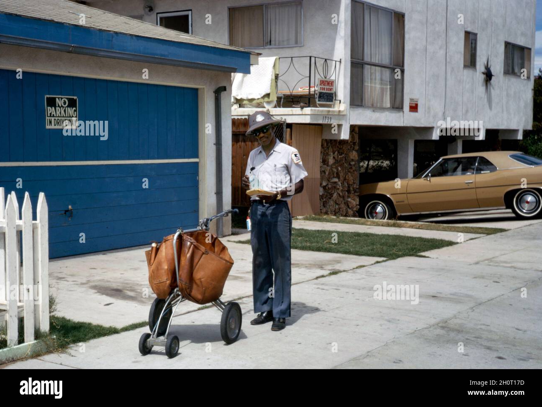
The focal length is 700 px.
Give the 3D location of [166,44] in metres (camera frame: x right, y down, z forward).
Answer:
(-1.58, -2.40, 10.65)

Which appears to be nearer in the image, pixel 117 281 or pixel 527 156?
pixel 117 281

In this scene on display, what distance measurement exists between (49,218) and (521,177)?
33.1ft

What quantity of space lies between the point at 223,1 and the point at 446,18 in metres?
6.57

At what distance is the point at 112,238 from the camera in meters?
10.6

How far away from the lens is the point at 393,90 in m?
18.2

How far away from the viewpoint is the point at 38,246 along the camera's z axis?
222 inches

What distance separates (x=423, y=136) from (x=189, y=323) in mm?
14519

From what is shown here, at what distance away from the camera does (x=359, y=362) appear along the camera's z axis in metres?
5.46

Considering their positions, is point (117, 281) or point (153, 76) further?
point (153, 76)

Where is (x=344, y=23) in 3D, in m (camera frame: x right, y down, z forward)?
(1.67, -4.08, 15.97)

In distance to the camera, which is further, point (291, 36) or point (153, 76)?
point (291, 36)

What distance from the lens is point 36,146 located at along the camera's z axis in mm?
9513

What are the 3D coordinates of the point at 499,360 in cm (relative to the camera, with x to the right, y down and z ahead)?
(182, 125, 561)

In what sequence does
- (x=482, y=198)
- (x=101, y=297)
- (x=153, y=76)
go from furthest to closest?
(x=482, y=198) > (x=153, y=76) > (x=101, y=297)

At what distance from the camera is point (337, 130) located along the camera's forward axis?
16.2 m

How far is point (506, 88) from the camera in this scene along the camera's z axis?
23.9 metres

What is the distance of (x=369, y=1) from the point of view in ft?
55.4

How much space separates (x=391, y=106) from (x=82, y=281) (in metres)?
11.7

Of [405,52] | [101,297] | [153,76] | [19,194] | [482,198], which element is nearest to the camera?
[101,297]

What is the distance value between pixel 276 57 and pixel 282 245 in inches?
387

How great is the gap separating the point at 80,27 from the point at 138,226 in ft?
10.5

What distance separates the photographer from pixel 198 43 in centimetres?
1134
